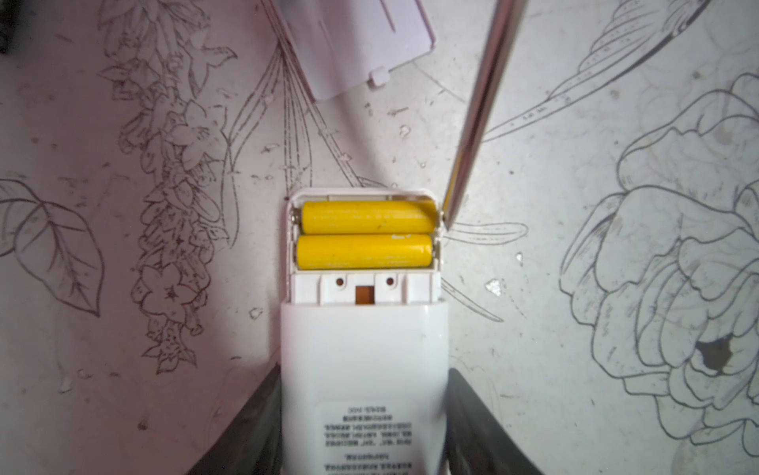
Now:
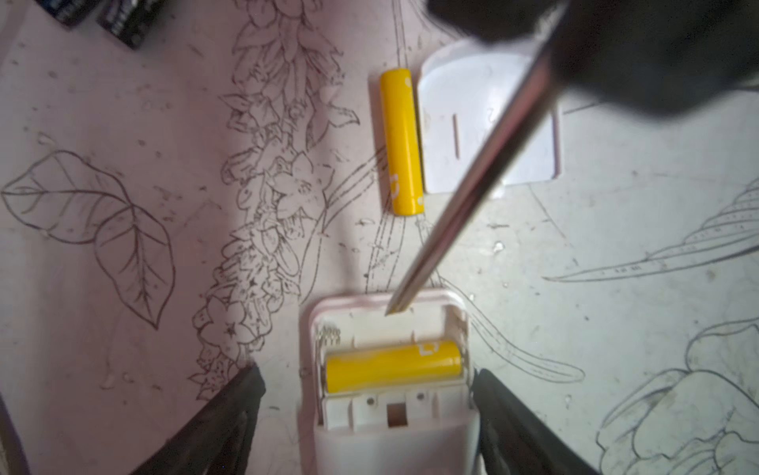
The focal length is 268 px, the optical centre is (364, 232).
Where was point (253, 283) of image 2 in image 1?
[179, 240]
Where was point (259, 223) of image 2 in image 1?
[169, 181]
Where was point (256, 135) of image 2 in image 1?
[142, 98]
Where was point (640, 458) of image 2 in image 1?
[608, 293]
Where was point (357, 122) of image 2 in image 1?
[234, 56]
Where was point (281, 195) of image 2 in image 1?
[182, 147]
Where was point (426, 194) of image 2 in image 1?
[317, 102]
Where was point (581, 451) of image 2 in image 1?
[549, 304]
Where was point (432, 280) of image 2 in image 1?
[351, 183]
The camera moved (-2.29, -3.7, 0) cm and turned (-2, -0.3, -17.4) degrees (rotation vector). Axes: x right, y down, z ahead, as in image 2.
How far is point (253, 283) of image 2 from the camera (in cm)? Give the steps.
In image 1: (179, 240)
Lens distortion: small
Without the rotation = (179, 240) rotated by (2, 0.3, 17.4) degrees = (188, 175)
Disparity in y = 175 − 283 = -108 px
Pixels from centre = 175 − 232 = -57 px
Depth = (focal length × move down − pixels from centre × move ahead) ÷ disparity = (268 × (-3.7) − (-57) × 0) ÷ (-108) = (-991.6 − 0) ÷ (-108) = -991.6 ÷ (-108) = 9.2 cm
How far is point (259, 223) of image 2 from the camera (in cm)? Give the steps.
In image 1: (169, 181)
Lens distortion: small
Without the rotation = (169, 181) rotated by (2, 0.3, 17.4) degrees = (195, 115)
Disparity in y = 115 − 223 = -108 px
Pixels from centre = 115 − 232 = -117 px
Depth = (focal length × move down − pixels from centre × move ahead) ÷ disparity = (268 × (-3.7) − (-117) × 0) ÷ (-108) = (-991.6 − 0) ÷ (-108) = -991.6 ÷ (-108) = 9.2 cm
